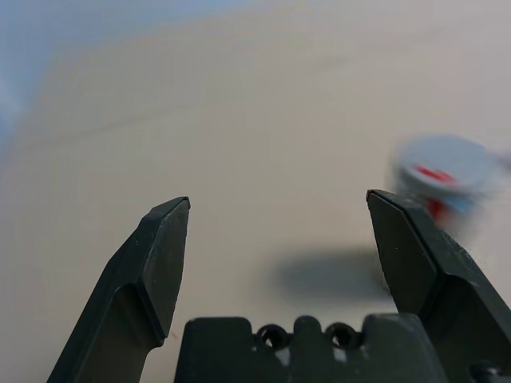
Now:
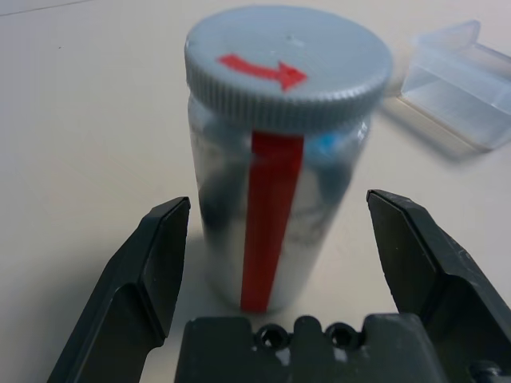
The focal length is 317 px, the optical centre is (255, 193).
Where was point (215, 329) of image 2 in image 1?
on the gripper
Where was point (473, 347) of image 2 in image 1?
on the gripper
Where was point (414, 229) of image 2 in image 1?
on the gripper
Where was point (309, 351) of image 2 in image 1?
on the gripper
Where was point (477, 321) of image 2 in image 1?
on the gripper
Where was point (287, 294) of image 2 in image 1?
hidden
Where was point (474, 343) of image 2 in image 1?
on the gripper
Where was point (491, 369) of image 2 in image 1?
on the gripper
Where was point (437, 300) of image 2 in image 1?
on the gripper
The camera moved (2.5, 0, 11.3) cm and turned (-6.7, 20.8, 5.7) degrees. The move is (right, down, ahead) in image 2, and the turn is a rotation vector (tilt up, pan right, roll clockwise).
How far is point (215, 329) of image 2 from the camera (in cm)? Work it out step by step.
Same point in image 1: it moves with the camera, so can't triangulate
Depth ≈ 6.4 cm
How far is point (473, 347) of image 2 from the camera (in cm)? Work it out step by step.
Same point in image 1: it moves with the camera, so can't triangulate
Depth ≈ 7.1 cm
